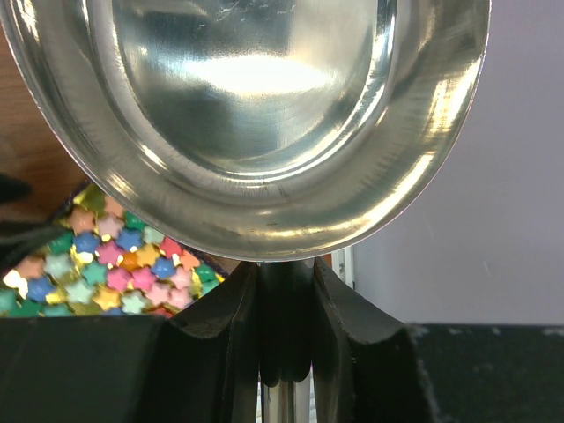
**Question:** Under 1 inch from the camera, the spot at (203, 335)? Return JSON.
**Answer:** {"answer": false}

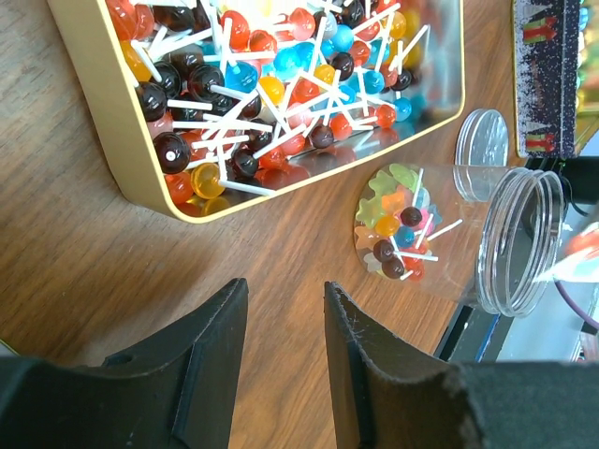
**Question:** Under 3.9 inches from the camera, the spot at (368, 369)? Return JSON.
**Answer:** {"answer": true}

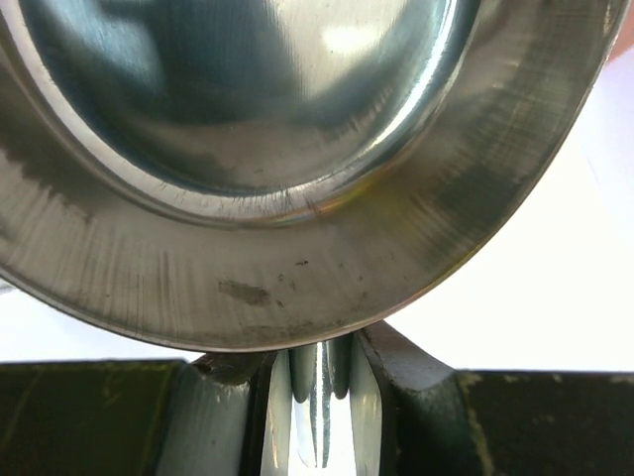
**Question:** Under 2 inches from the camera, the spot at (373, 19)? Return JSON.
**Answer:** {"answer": false}

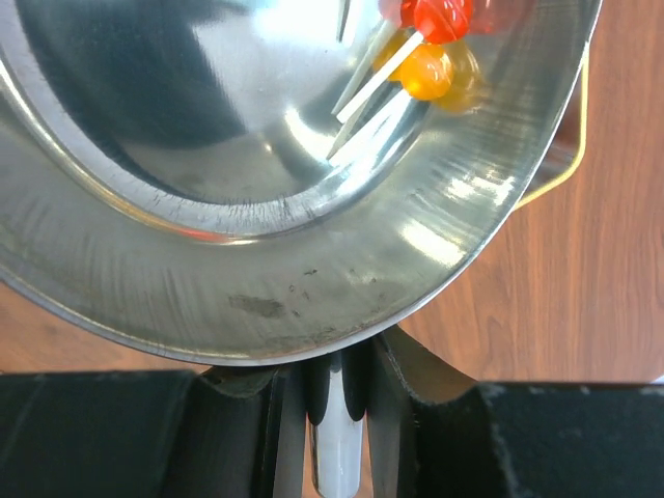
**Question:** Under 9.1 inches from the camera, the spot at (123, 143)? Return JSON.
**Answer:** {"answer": true}

